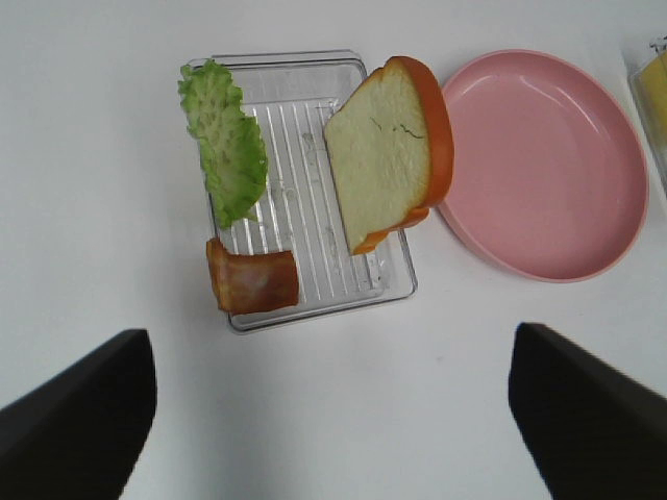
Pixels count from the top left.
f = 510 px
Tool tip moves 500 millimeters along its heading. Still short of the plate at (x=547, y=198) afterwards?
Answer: no
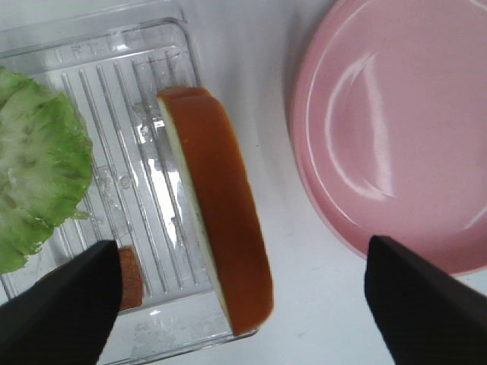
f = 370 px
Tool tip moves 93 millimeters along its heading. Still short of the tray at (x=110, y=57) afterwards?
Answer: yes
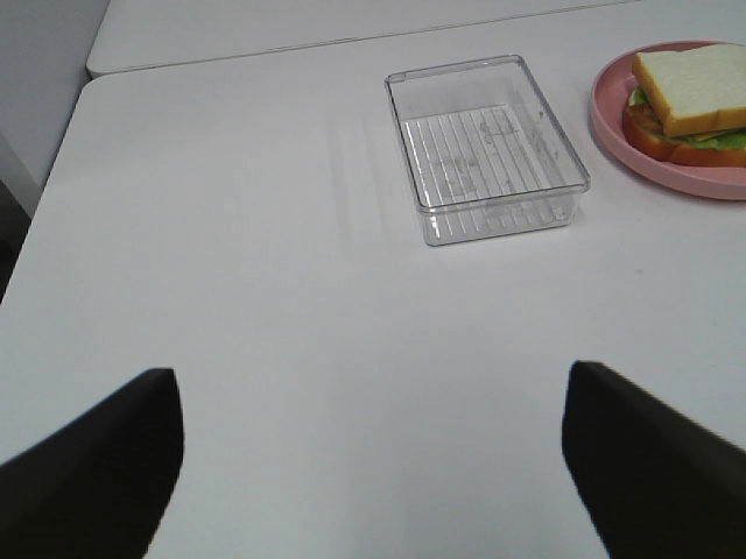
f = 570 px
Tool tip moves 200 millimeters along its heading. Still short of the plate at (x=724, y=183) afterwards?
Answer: yes
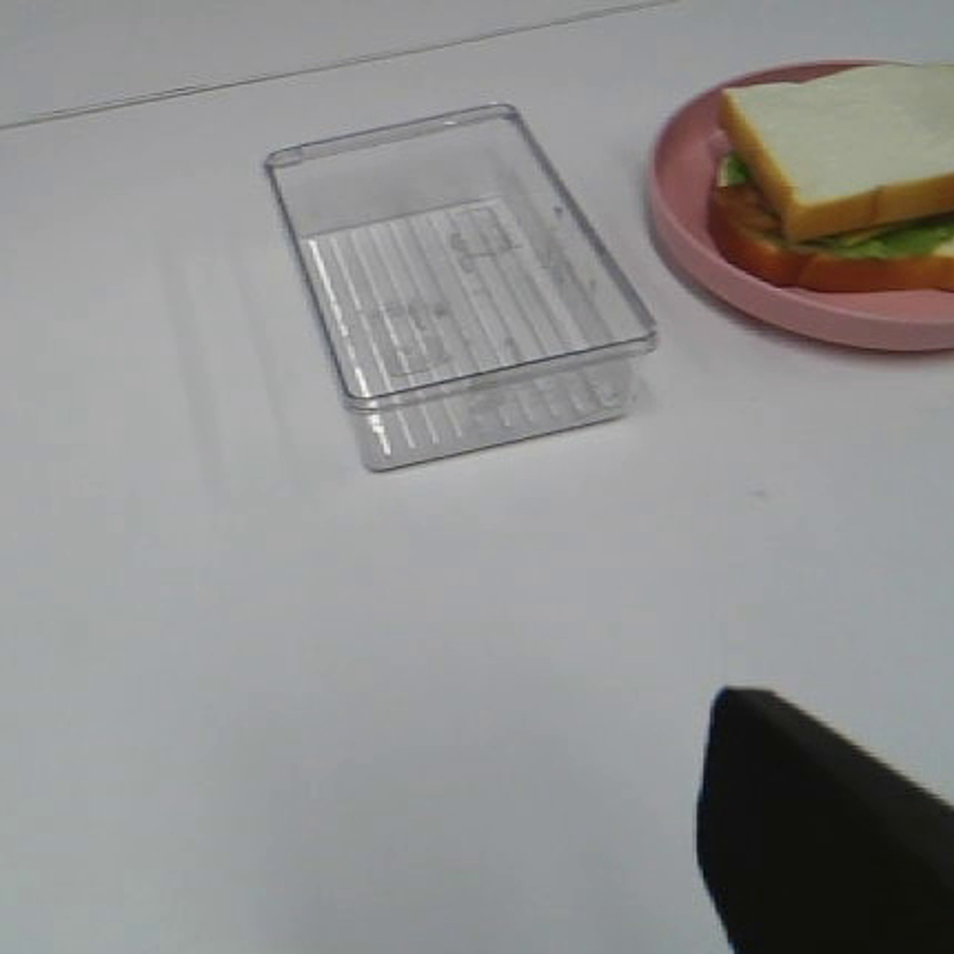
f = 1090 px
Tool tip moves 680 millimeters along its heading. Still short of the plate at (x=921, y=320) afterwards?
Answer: no
